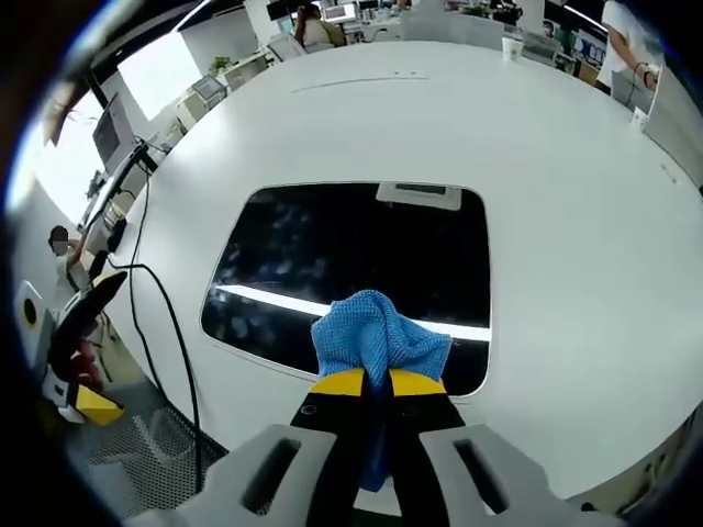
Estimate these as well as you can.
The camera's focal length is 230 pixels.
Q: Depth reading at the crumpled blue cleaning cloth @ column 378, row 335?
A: ~11.0 cm
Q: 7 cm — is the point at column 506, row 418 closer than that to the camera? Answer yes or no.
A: No
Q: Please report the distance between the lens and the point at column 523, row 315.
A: ~13.0 cm
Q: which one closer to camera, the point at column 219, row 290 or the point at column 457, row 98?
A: The point at column 219, row 290
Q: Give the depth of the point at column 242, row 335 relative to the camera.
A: ~15.5 cm
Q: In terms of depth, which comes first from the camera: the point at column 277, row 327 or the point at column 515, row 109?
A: The point at column 277, row 327
